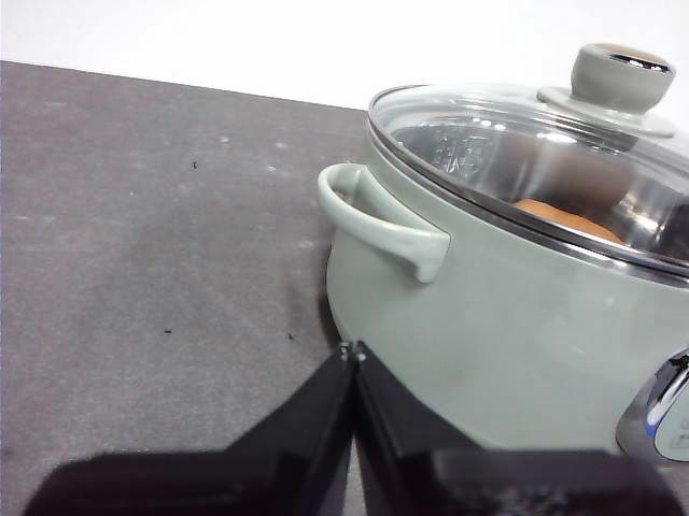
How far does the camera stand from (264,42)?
2.301 ft

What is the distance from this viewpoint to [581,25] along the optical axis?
0.746 m

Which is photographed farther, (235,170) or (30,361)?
(235,170)

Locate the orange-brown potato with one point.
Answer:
(566,219)

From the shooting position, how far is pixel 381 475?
3.38 inches

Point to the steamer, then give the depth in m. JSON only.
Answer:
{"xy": [506, 323], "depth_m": 0.187}

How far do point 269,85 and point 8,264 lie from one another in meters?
0.505

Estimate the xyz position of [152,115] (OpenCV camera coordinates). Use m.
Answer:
(-0.237, -0.170, 0.581)

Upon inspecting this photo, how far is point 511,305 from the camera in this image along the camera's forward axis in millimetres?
183

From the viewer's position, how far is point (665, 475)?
271 mm

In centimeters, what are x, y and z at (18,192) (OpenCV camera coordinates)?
(-26.4, -5.2, 38.8)

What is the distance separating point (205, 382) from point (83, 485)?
22.6 centimetres

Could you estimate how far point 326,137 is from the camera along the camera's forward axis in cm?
63.9

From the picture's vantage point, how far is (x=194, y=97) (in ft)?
2.195

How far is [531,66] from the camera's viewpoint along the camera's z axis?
0.774 metres

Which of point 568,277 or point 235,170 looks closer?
point 568,277

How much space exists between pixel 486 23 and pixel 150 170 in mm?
547

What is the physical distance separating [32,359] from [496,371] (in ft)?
0.772

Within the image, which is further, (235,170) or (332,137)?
(332,137)
